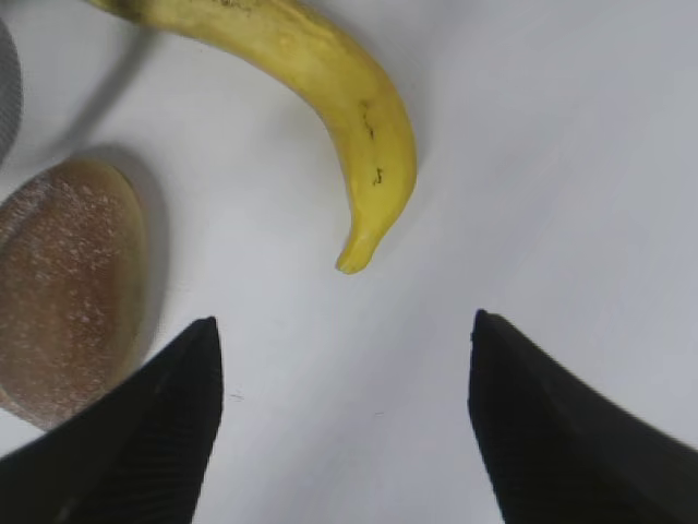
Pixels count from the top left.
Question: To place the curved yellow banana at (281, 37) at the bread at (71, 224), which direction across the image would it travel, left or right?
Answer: left

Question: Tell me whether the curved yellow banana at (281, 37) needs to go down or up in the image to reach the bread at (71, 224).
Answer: down

